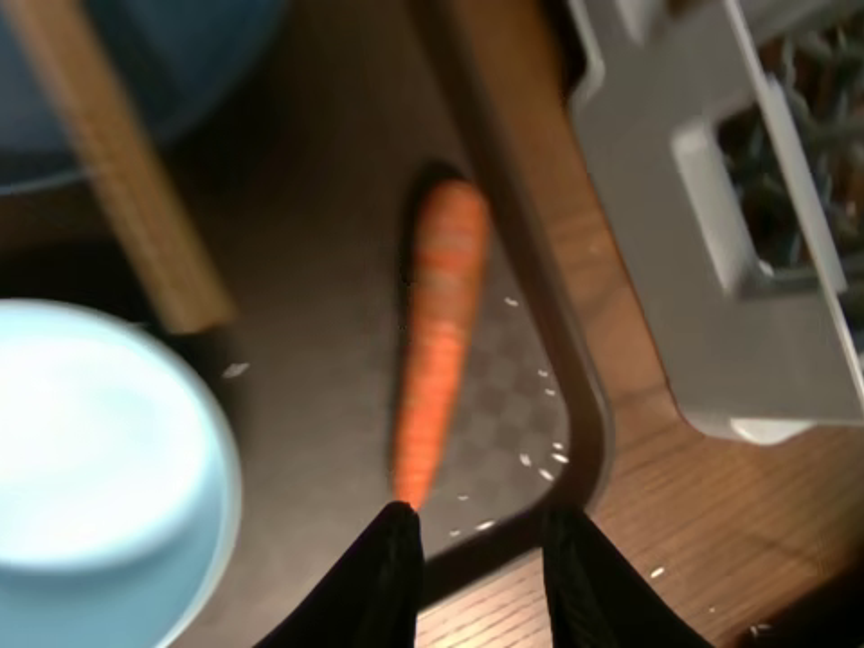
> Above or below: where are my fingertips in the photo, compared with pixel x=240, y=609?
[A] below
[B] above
B
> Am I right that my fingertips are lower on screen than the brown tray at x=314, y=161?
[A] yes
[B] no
A
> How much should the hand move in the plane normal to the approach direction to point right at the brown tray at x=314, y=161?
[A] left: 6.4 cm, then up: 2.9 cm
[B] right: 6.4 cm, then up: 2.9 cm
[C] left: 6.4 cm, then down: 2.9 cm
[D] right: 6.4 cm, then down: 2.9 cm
A
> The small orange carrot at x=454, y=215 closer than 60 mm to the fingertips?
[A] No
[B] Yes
A
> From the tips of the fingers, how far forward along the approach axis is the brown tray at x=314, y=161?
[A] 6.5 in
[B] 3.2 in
A
